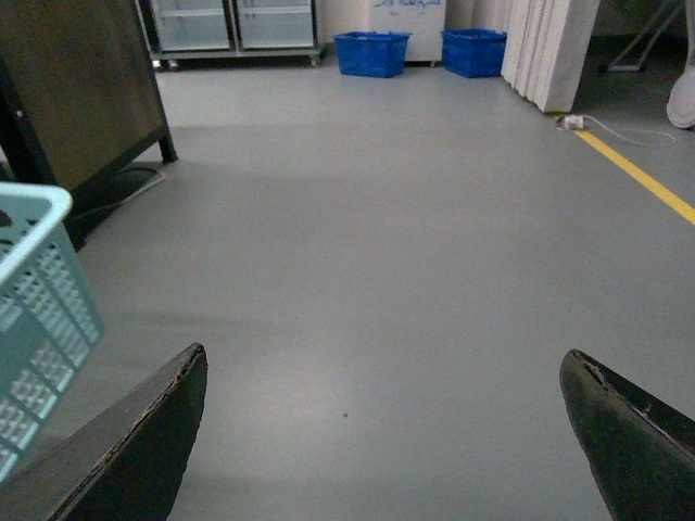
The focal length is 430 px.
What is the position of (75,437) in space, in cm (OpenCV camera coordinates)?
(-4.5, 2.8, 7.0)

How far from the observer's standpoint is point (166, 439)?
0.081 m

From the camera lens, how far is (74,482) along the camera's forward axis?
61 mm

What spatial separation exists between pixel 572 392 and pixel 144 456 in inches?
3.44

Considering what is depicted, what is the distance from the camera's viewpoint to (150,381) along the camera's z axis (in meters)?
0.083

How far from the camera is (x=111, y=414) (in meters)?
0.075

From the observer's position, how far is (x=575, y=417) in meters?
0.094

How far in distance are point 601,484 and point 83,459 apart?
94 millimetres

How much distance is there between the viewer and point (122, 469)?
6.9cm

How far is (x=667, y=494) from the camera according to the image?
2.80 inches

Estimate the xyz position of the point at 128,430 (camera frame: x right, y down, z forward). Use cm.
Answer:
(-3.6, 2.7, 7.1)

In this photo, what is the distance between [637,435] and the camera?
0.076m

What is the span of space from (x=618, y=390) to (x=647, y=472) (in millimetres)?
14

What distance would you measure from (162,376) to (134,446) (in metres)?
0.016
